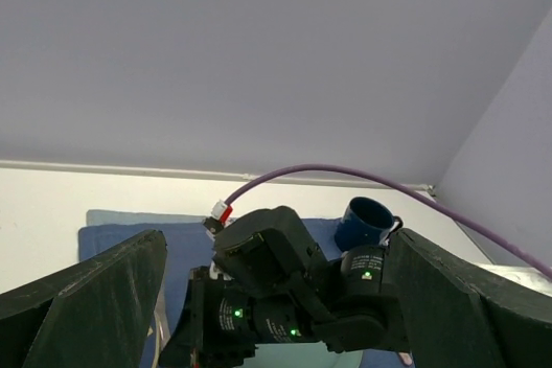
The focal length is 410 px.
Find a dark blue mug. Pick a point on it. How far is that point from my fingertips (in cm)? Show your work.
Where the fingertips would meet: pixel (277, 234), depth: about 14.9 cm
Dark blue mug: pixel (368, 223), depth: about 77.6 cm
Ahead = object depth - fingertip depth = 77.6 - 14.9 = 62.7 cm
Right of the fingertips: about 14.8 cm
Down from the fingertips: about 4.7 cm
Total distance = sqrt(ahead^2 + right^2 + down^2) = sqrt(62.7^2 + 14.8^2 + 4.7^2) = 64.6 cm
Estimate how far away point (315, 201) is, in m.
0.86
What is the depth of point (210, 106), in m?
0.74
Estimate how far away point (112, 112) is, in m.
0.69
